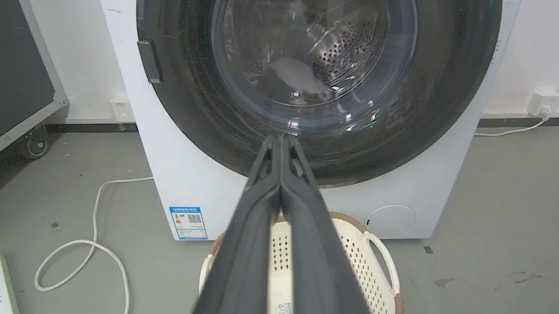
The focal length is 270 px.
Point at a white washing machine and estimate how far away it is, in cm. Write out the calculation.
Position in the image: (321, 37)
Endpoints: (126, 86), (491, 86)
Size in pixels = 491 - 126 = 365 px
Physical size ≈ 59.5 cm
Depth = focal length × physical size / size in pixels = 270 × 59.5 / 365 = 44.0 cm
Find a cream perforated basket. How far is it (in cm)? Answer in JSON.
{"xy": [383, 296], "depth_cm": 43.8}
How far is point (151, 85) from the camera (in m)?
0.405
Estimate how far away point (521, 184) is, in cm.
81.1
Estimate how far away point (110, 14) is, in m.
0.378
